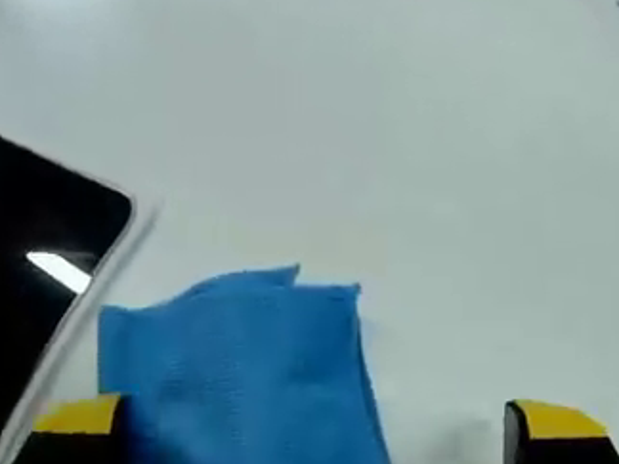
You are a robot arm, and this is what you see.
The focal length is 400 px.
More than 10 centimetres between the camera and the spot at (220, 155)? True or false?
True.

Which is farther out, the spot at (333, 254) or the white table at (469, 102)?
white table at (469, 102)

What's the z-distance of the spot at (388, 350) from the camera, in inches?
5.6

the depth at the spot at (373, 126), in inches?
8.2

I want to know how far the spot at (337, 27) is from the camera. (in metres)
0.268

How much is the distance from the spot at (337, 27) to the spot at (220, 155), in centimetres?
14.9

